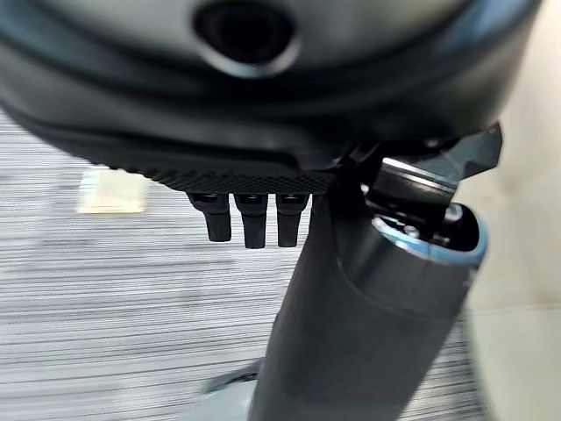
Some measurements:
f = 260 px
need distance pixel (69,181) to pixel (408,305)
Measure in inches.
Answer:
approximately 30.8 inches
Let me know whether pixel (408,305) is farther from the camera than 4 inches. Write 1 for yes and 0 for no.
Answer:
0
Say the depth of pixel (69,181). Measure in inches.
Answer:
approximately 24.3 inches
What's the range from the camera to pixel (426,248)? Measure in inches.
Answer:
approximately 2.7 inches
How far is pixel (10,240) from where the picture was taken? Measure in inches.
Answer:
approximately 22.4 inches
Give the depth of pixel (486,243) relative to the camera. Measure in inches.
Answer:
approximately 2.7 inches
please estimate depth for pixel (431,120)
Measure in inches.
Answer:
approximately 2.4 inches
